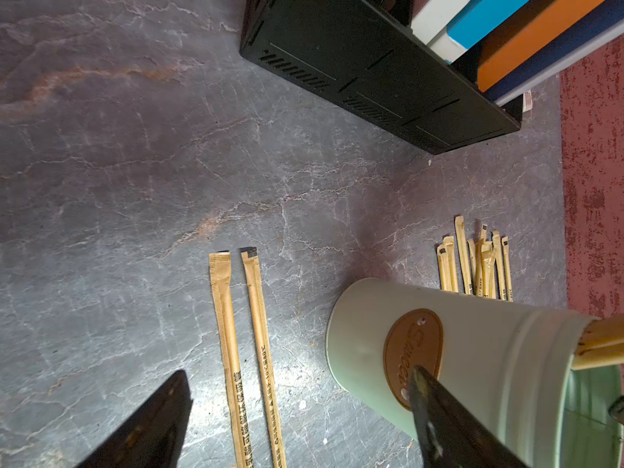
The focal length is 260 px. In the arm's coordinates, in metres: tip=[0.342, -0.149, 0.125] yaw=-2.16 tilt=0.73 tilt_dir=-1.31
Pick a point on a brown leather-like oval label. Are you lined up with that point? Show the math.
Brown leather-like oval label: pixel (415, 335)
Spot straight below the gripper: (221, 315)
Error right in the image ~ 0.106 m
Error up in the image ~ -0.010 m
Image right, in the arm's axes = (cos(yaw), sin(yaw)) = (cos(-2.16), sin(-2.16)) = (-0.556, -0.831)
Image up, in the arm's axes = (-sin(yaw), cos(yaw)) = (0.831, -0.556)
Move = error right * image right + error up * image up = 0.106 * (-0.556, -0.831) + (-0.010) * (0.831, -0.556) = (-0.067, -0.083) m
Goal = tip + move = (0.342, -0.149) + (-0.067, -0.083) = (0.275, -0.232) m
Length of the move = sqrt((-0.067)**2 + (-0.083)**2) = 0.107 m
Lined up (within 0.02 m)? 0.107 >= 0.02, so no
